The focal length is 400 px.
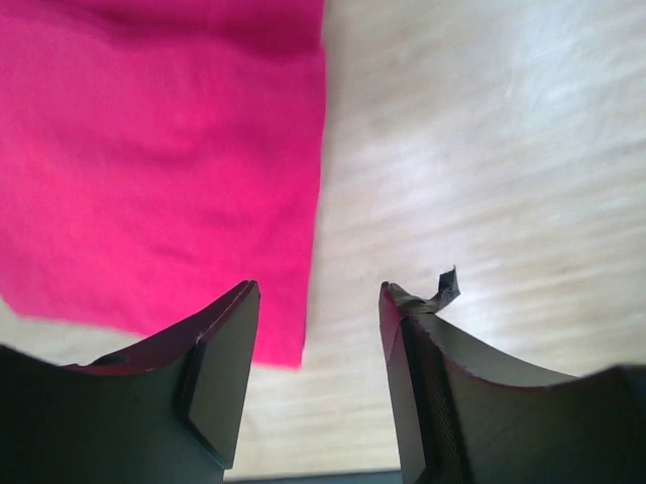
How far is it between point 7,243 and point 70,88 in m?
0.143

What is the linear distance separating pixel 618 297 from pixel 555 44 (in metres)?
0.161

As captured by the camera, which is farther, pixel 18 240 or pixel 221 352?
pixel 18 240

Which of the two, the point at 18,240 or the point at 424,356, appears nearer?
the point at 424,356

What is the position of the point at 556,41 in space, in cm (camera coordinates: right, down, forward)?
(9.7, -8.4, 16.4)

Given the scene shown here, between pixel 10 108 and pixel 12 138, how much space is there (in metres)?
0.019

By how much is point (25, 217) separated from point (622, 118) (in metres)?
0.341

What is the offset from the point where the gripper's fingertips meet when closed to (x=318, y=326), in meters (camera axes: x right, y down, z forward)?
(-0.002, 0.044, 0.138)

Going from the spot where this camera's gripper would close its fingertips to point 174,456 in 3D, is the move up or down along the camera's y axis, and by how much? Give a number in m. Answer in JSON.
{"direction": "down", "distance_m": 0.022}

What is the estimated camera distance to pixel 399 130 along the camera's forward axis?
19.5 centimetres

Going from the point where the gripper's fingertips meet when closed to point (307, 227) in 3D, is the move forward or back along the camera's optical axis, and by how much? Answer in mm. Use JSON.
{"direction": "forward", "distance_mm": 78}

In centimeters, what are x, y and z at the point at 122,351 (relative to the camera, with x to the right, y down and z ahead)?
(-4.0, 2.2, 7.9)

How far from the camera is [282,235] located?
0.235 metres

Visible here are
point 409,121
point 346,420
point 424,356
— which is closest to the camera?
point 424,356

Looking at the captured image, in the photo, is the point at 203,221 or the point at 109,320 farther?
the point at 109,320

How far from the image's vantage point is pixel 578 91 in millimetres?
174

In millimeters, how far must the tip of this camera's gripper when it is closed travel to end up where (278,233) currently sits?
92

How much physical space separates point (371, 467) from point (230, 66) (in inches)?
15.69

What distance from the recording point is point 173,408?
0.068 m

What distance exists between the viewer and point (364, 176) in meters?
0.212

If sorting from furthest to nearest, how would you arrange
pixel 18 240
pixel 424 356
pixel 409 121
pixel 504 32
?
pixel 18 240, pixel 409 121, pixel 504 32, pixel 424 356

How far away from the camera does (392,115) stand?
191mm

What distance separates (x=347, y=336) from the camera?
29.0 centimetres

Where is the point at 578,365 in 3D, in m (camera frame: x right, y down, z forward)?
(0.181, 0.088, 0.279)

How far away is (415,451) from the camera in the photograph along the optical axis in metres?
0.093

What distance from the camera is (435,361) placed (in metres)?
0.080

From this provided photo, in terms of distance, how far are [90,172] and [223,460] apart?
19.0cm
